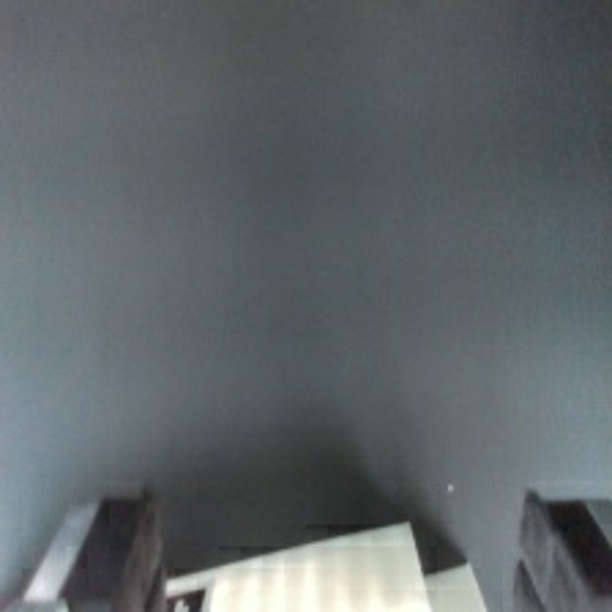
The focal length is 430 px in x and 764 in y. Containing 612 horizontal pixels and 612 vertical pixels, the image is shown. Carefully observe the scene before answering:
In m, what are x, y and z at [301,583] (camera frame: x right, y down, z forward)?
(-0.003, 0.053, 0.143)

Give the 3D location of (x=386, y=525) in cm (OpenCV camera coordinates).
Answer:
(2.7, 4.5, 15.5)

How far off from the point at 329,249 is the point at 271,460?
4.7 cm

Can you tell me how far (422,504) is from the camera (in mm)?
154

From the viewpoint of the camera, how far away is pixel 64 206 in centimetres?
14.4

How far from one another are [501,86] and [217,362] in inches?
4.19

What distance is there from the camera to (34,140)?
0.466ft

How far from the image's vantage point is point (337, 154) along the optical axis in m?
0.14

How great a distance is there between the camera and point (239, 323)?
5.81 inches

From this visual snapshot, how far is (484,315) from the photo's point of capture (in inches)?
5.75

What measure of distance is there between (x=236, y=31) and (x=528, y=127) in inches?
3.75

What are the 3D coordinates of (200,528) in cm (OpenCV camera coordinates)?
(-4.0, 4.6, 15.6)

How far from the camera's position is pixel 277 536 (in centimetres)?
15.6

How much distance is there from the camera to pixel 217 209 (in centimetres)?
14.3

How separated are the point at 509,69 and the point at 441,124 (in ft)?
0.08

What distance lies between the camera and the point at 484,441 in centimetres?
15.1

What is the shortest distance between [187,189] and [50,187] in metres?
0.04

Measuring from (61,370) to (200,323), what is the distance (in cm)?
5.0
